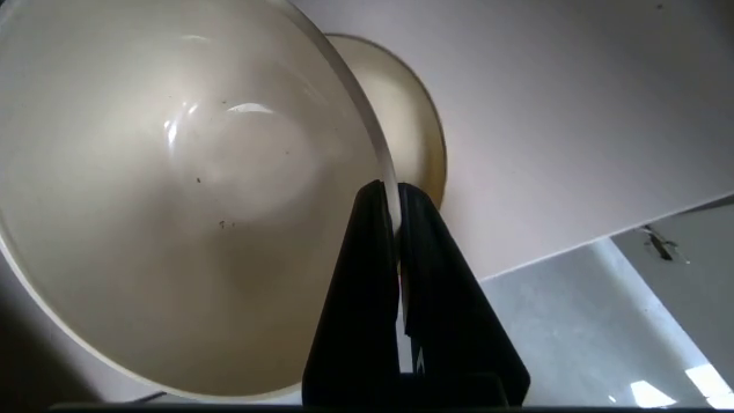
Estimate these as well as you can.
Less than 10cm between the lens and the surface at column 259, row 315? Answer yes or no.
=> no
How far are the cream bowl seen at column 169, row 171 and the surface at column 552, row 384 from each other? I need it in cm. Leave out the unit.
=> 54.1
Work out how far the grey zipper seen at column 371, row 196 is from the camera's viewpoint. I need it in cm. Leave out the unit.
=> no grey zipper visible
